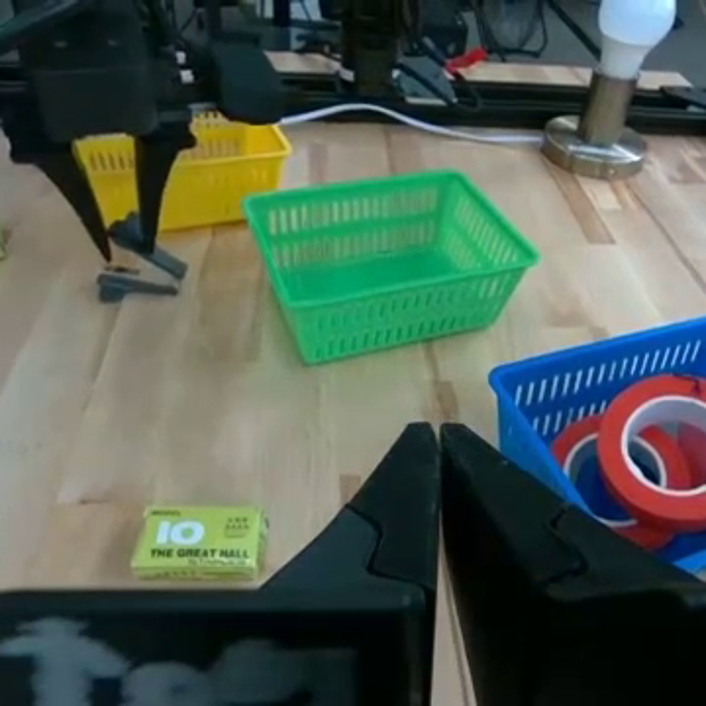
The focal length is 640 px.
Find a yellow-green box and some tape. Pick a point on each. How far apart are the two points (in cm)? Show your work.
Yellow-green box: pixel (202, 542), depth ≈ 27.1 cm
Tape: pixel (663, 401), depth ≈ 26.5 cm
Gap in the image plane ≈ 20.2 cm
Depth gap = 27.1 − 26.5 = 0.6 cm
Straight-line distance = √(gap in the image plane² + depth gap²) = √(20.2² + 0.6²) = 20.2 cm
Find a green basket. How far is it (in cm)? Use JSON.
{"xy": [399, 257], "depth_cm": 45.4}
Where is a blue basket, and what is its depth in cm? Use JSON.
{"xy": [555, 389], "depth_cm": 31.9}
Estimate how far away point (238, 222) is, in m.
0.474
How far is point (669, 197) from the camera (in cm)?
55.8
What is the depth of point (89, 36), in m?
0.265
